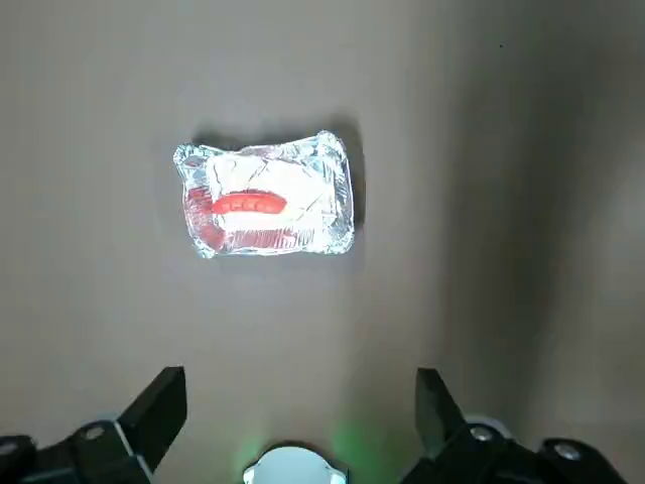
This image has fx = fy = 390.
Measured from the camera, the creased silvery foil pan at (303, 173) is 52.4 centimeters away.
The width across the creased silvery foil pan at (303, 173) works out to 14.3 centimeters.
